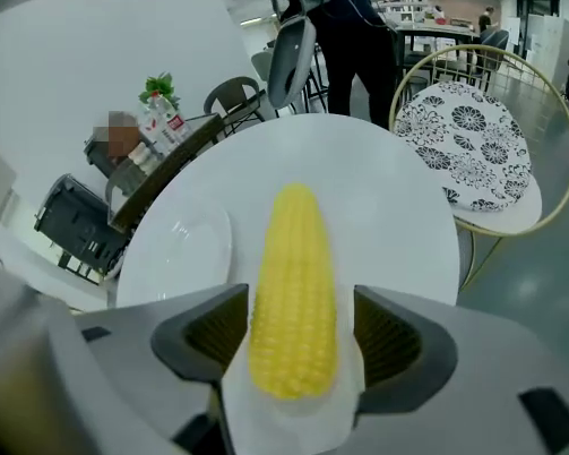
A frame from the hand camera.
**Question:** The surface at (386, 172) or the plate at (182, 250): which one is nearer the camera?
**Answer:** The surface at (386, 172), by the look of it.

**Question:** The surface at (416, 136) or the surface at (339, 225): which one is nearer the camera?
**Answer:** The surface at (339, 225), by the look of it.

**Question:** The surface at (384, 152) or the surface at (322, 143): which one is nearer the camera?
**Answer:** The surface at (384, 152), by the look of it.

